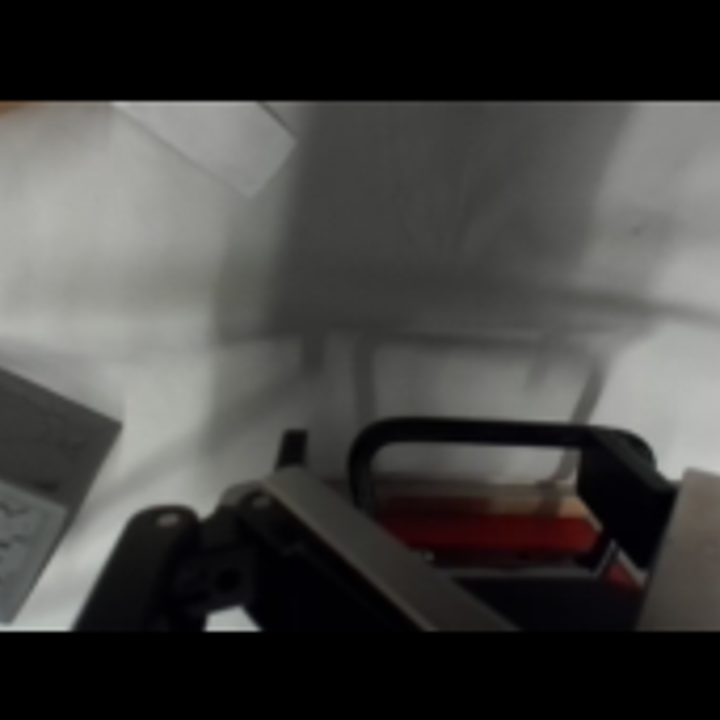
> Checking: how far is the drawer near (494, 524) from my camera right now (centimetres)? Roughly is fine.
22 centimetres
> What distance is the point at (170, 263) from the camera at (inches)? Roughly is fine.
7 inches
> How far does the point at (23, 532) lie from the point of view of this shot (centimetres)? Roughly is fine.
16 centimetres
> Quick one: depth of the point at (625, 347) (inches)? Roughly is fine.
8 inches
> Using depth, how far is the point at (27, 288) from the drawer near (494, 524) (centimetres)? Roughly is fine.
21 centimetres
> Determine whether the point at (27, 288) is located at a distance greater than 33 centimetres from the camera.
no
